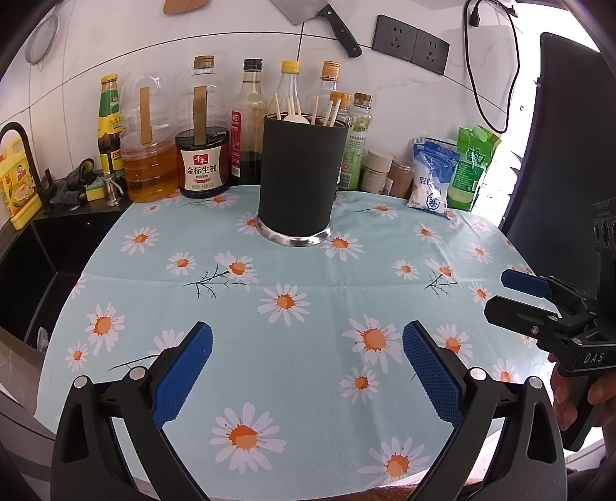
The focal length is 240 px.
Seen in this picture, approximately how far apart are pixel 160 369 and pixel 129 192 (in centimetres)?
44.6

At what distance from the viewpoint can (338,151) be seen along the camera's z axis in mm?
266

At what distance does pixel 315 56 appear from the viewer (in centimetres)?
32.7

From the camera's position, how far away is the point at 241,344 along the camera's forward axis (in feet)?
0.692

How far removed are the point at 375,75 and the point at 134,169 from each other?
49.4cm

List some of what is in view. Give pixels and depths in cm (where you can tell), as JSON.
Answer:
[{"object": "desk", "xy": [316, 270], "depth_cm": 29.9}, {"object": "pale spoon", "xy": [295, 118]}]

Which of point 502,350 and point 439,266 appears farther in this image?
point 439,266

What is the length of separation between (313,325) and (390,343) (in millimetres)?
86

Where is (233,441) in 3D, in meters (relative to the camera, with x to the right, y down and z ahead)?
(-0.061, 0.148, 0.142)

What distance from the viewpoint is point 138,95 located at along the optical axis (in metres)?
0.248

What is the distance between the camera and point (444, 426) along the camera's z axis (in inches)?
6.32

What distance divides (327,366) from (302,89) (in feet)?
1.496

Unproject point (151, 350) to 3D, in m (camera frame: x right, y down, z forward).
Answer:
(-0.156, 0.091, 0.184)

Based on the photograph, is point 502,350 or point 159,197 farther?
point 159,197

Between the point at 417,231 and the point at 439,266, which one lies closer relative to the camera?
the point at 439,266

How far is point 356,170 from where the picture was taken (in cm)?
44.7

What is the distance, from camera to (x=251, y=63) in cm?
28.7

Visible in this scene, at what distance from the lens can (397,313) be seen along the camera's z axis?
0.262 meters
